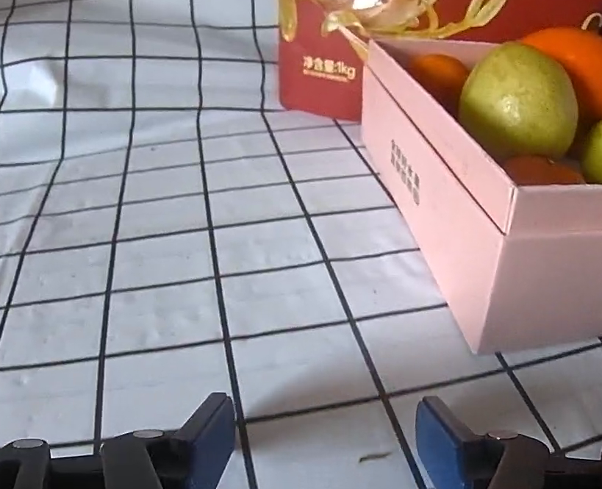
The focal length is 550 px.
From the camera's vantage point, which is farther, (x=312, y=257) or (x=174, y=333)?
(x=312, y=257)

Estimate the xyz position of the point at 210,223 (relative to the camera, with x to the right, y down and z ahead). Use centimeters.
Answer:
(-4.5, -1.0, 27.1)

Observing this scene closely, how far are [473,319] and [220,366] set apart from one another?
0.302 ft

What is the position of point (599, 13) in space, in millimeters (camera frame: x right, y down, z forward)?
(205, -164, 318)

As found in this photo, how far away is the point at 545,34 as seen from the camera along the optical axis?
0.282m

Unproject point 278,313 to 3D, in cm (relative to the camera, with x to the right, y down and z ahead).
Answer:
(-0.9, 2.7, 21.3)

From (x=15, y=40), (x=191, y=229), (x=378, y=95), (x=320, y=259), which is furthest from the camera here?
(x=15, y=40)

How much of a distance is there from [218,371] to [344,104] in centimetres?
24.6

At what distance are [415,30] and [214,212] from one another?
0.580ft

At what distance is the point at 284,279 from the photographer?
0.757 feet

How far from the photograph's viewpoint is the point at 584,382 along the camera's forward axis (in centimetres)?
17.7

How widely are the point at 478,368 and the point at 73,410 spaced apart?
0.144 meters

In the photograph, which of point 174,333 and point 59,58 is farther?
point 59,58

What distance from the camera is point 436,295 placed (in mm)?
221

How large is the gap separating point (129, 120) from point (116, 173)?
0.184ft

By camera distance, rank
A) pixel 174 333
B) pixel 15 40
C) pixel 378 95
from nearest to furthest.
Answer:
pixel 174 333 < pixel 378 95 < pixel 15 40

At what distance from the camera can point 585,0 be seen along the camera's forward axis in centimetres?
31.2

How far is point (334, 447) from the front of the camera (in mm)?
160

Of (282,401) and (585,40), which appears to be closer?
(282,401)

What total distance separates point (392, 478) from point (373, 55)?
23.9cm

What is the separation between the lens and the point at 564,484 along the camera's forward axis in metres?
0.083

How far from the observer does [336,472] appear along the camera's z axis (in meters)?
0.152

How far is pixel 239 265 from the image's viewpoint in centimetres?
24.1
